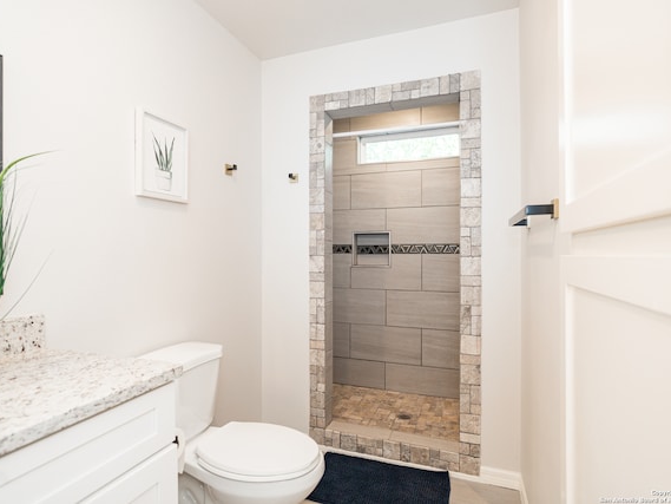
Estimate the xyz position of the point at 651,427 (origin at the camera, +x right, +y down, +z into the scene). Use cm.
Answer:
(36, 20, 46)

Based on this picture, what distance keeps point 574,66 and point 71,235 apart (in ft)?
5.21

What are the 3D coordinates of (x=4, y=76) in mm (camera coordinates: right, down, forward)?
(-1043, -552, 1188)

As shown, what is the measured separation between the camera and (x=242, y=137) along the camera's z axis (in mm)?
2439

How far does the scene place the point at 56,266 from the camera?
133 cm

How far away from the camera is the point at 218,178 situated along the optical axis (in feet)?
7.24

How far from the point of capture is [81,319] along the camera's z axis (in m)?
1.42

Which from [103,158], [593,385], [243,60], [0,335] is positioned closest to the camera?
[593,385]

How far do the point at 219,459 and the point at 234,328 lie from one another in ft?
3.12

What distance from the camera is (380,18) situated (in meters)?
2.21

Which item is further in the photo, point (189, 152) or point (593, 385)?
point (189, 152)

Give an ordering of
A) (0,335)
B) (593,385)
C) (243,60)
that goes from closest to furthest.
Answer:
(593,385) < (0,335) < (243,60)

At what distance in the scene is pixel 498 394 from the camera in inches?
85.5

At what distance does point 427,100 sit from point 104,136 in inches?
69.1

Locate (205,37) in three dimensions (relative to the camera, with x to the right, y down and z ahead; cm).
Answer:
(-72, -118, 212)

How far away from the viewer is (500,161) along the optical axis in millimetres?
2170

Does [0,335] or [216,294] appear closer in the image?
[0,335]

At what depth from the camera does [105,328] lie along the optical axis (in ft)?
4.96

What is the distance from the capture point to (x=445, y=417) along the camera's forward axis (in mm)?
2874

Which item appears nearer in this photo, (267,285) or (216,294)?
(216,294)

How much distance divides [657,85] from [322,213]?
2.11 meters

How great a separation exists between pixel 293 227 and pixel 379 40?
1.28m

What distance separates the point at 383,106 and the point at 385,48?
0.34 meters
